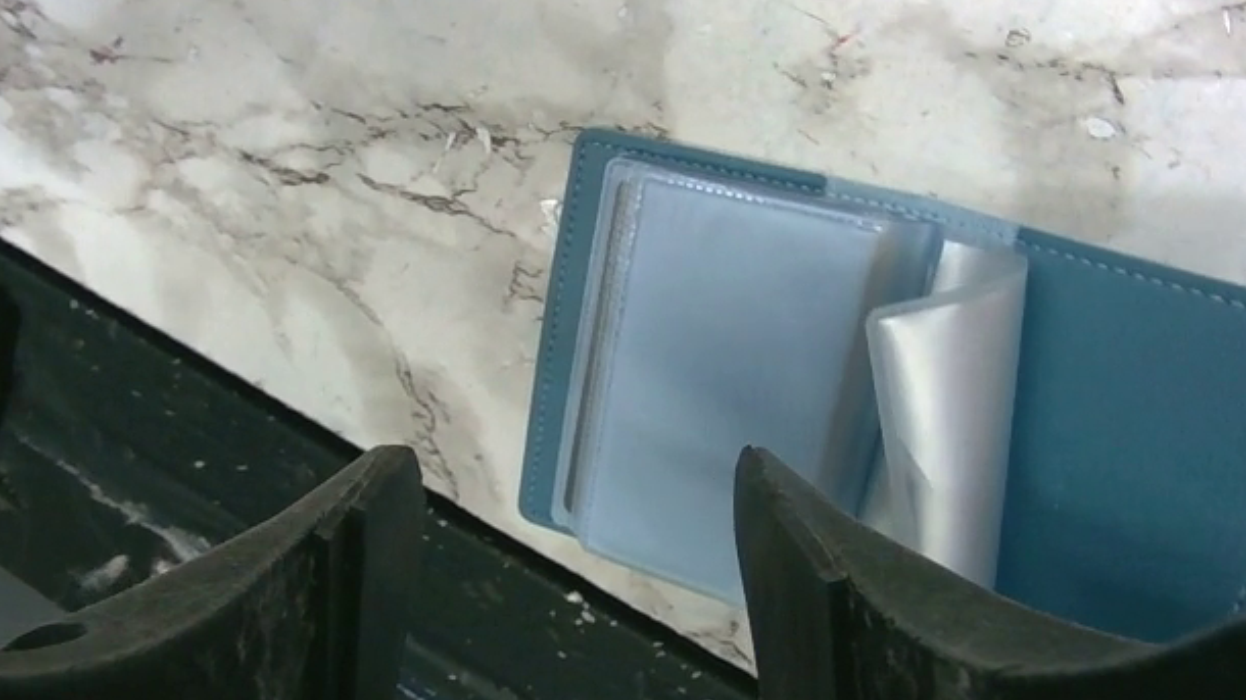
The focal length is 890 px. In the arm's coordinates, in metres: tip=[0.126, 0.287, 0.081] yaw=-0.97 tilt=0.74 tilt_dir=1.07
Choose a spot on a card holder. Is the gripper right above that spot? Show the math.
Card holder: at (754, 276)
Spot straight below the gripper: (682, 382)
Gap right in the picture ≈ 0.016 m
Gap up in the picture ≈ 0.025 m
Picture right, in the arm's axes = (cos(yaw), sin(yaw)) = (cos(-0.97), sin(-0.97)) = (0.565, -0.825)
Picture up, in the arm's axes = (-sin(yaw), cos(yaw)) = (0.825, 0.565)
Move = gap right × picture right + gap up × picture up = 0.016 × (0.565, -0.825) + 0.025 × (0.825, 0.565) = (0.030, 0.001) m
New position = tip + move = (0.126, 0.287) + (0.030, 0.001) = (0.156, 0.288) m
Distance to move = √(0.030² + 0.001²) = 0.030 m
Lined up (within 0.02 m)? 0.030 ≥ 0.02, so no
